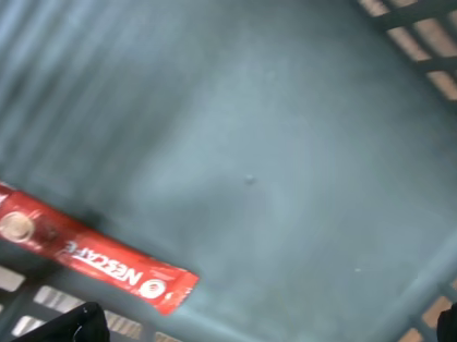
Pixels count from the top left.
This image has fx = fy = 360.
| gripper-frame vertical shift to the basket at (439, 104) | Up: 27 mm |
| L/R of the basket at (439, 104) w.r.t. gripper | Right |
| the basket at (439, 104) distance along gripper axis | 154 mm |
